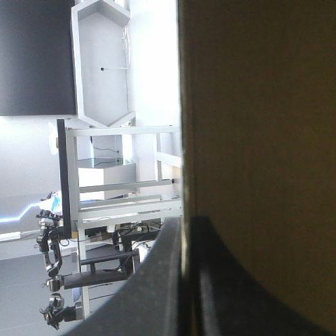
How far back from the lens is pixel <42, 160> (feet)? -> 17 feet
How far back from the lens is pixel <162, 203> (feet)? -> 11 feet
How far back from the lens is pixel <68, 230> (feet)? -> 9 feet
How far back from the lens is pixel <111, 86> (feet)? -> 18 feet
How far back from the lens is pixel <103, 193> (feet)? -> 12 feet
